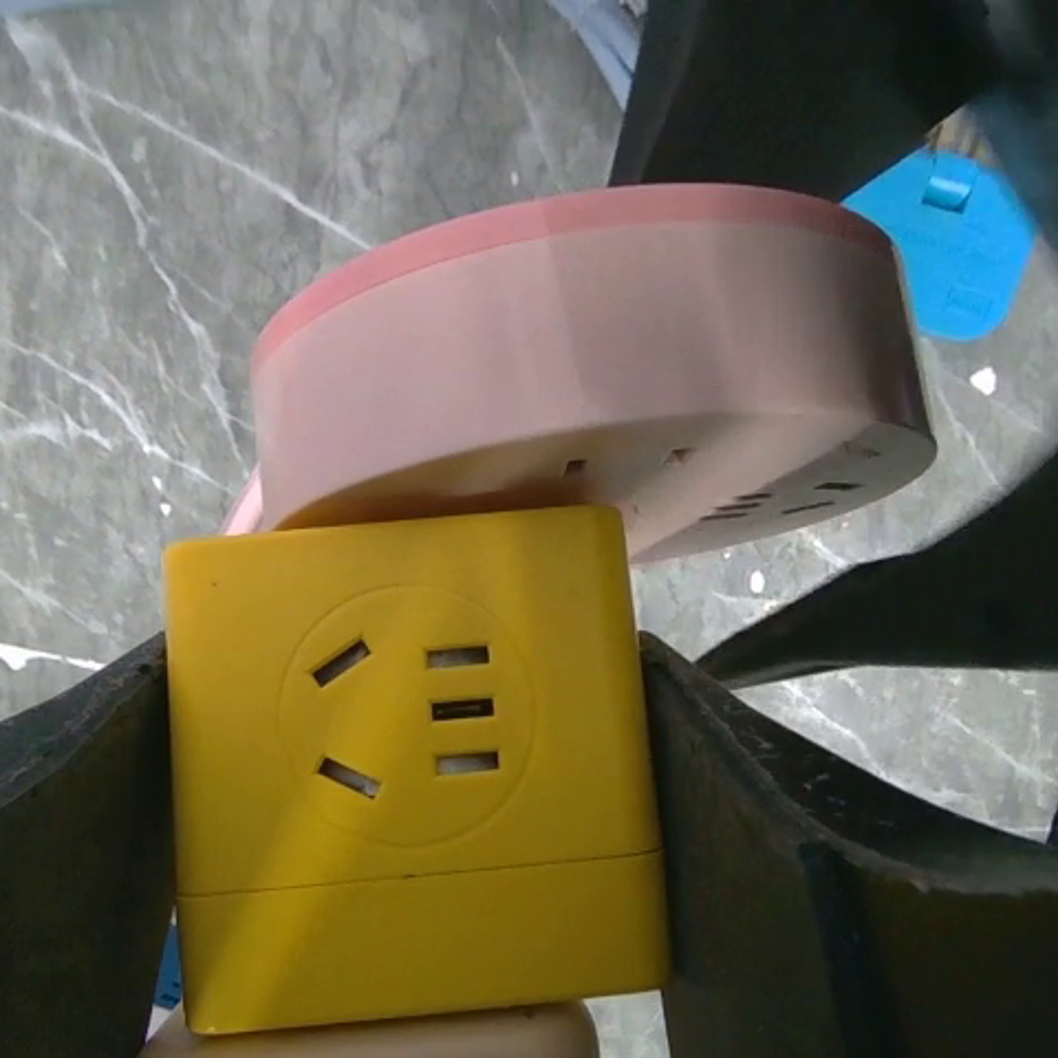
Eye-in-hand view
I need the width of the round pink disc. 3.9 cm
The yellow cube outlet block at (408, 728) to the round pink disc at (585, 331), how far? 5.1 cm
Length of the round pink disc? 8.6 cm
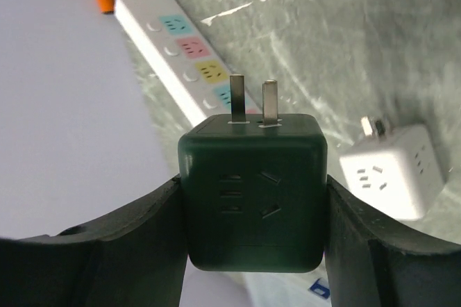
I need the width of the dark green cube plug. 5.4 cm
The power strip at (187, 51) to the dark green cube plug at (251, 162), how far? 30.3 cm
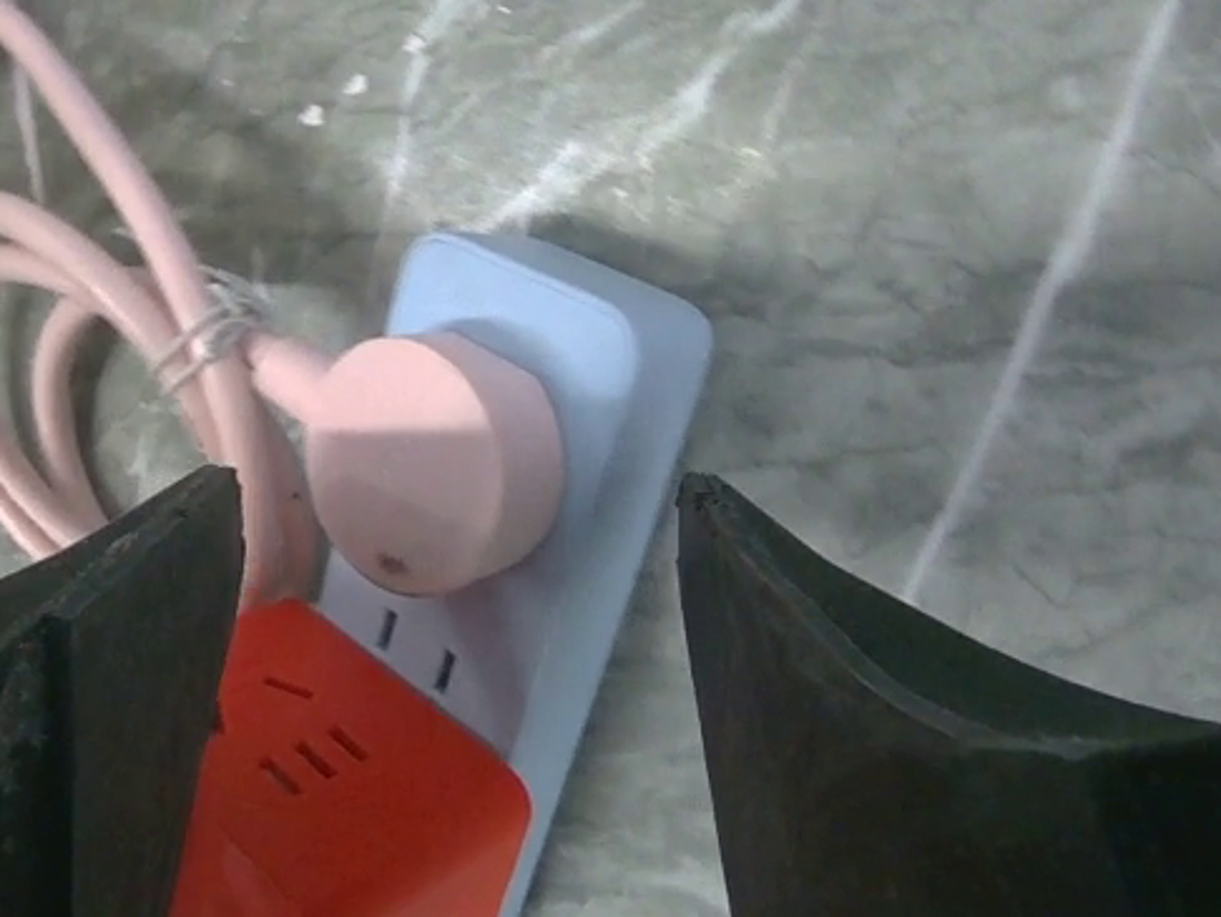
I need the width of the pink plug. 3.8 cm
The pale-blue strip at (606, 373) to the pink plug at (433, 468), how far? 2.8 cm
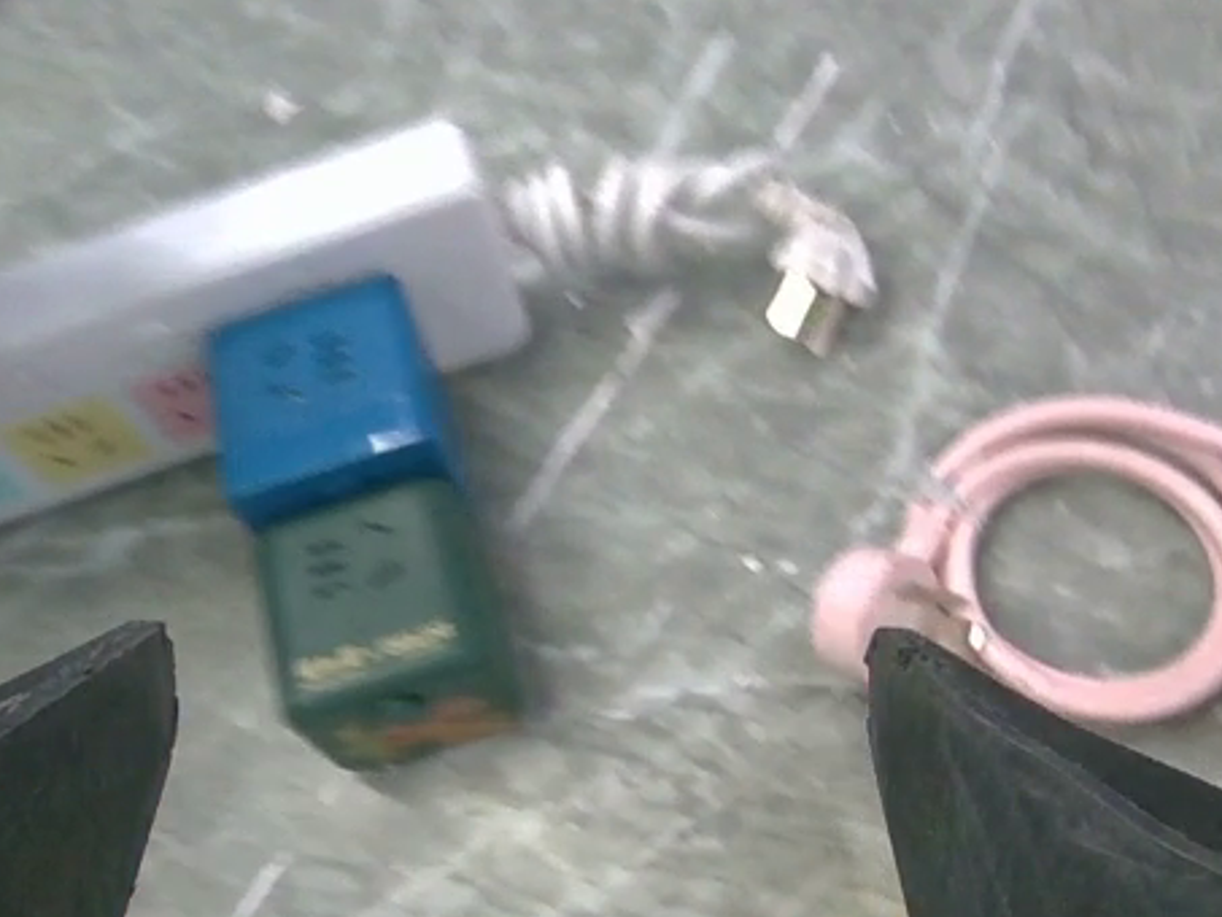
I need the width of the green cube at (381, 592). 5.8 cm
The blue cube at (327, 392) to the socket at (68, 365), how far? 7.9 cm
